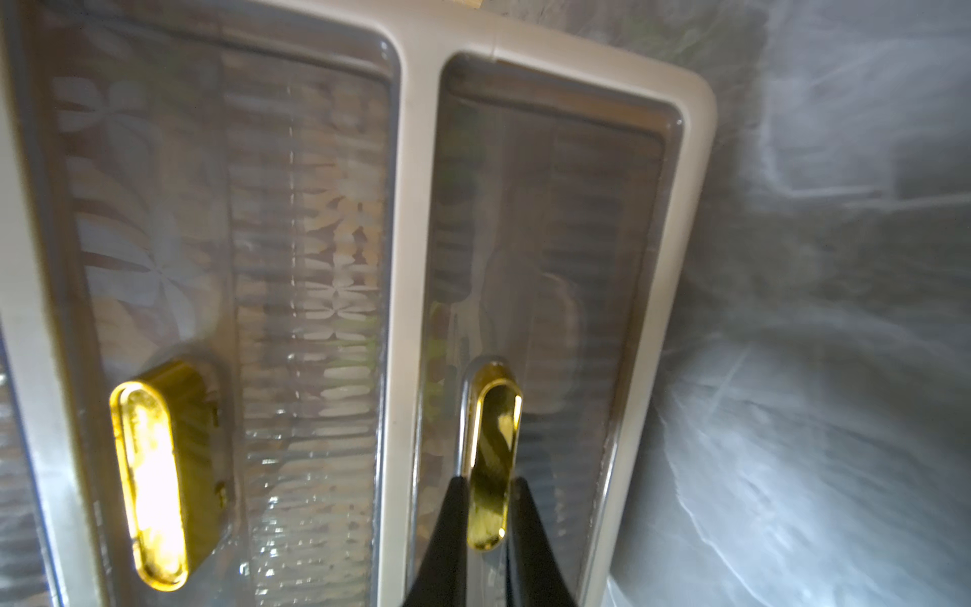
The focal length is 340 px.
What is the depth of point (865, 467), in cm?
8.0
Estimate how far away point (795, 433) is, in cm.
9.3
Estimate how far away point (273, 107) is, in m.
0.073
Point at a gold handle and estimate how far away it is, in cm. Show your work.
Location: (487, 479)
Endpoints: (464, 455), (515, 457)
Size in pixels = sqrt((515 - 464)^2 + (457 - 455)^2) = 51 px
Actual size ≈ 1.4 cm
Distance = focal length * actual size / size in pixels = 340 * 1.4 / 51 = 9.3 cm
